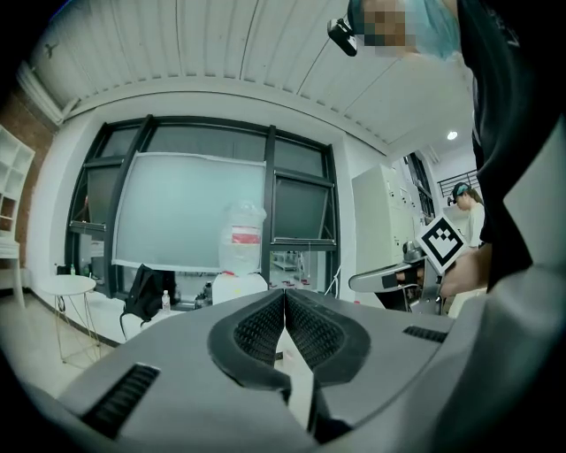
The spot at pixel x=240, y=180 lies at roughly 1.5 m from the camera.
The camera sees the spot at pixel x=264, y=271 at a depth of 1.3 m.
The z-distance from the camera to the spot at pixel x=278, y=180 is 1.6 m.
